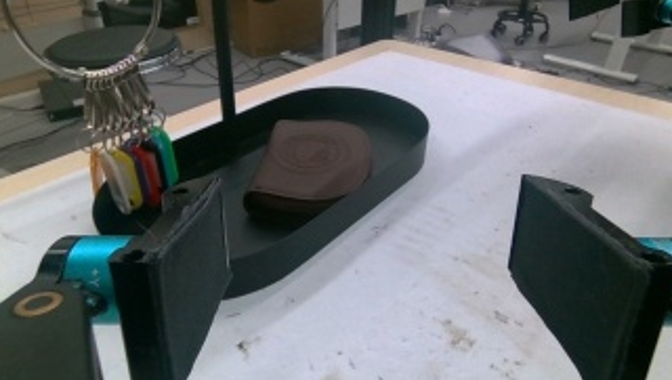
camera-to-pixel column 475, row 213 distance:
34 cm
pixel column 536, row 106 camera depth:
52 cm
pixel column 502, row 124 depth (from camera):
48 cm
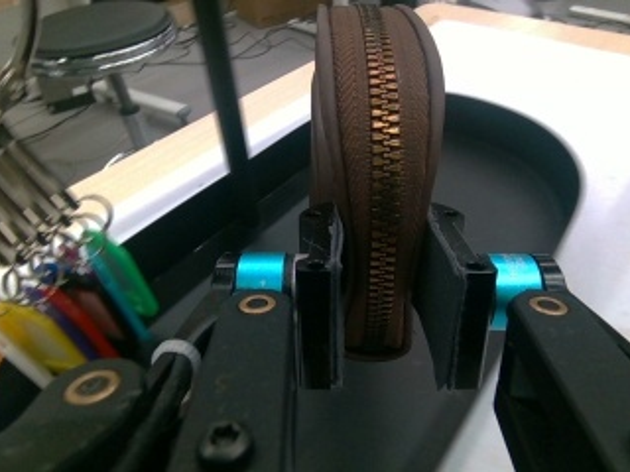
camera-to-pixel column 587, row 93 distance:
32 cm
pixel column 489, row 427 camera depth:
15 cm
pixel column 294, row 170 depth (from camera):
26 cm
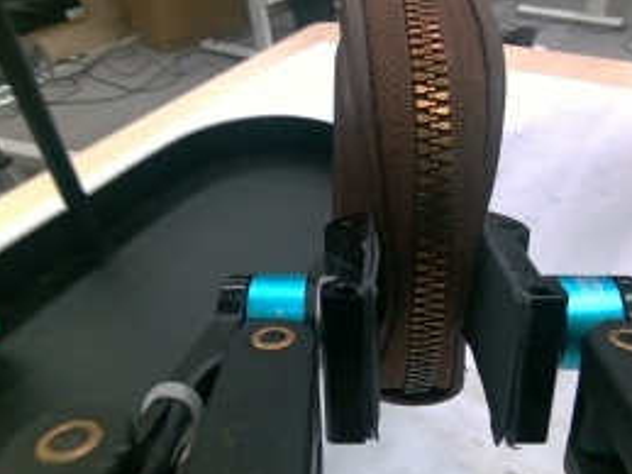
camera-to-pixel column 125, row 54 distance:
251 cm
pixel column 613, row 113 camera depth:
40 cm
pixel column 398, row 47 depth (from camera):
8 cm
